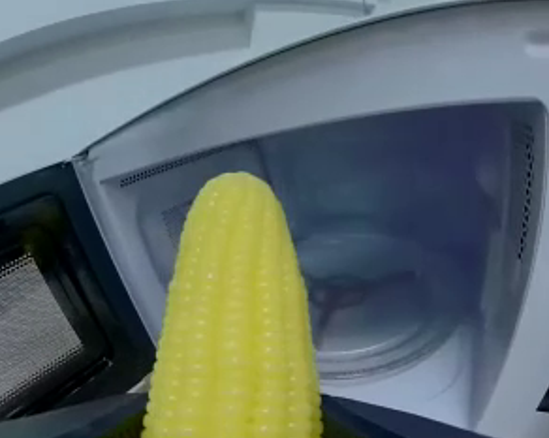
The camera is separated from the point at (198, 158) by 327 millimetres.
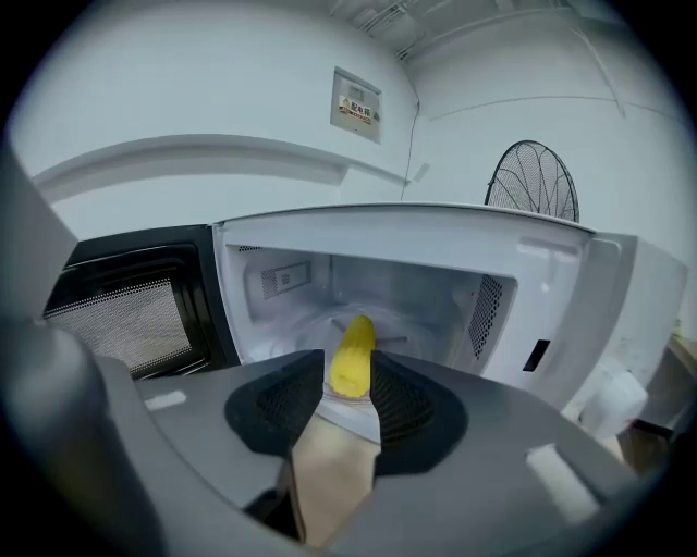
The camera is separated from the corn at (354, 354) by 179 millimetres.
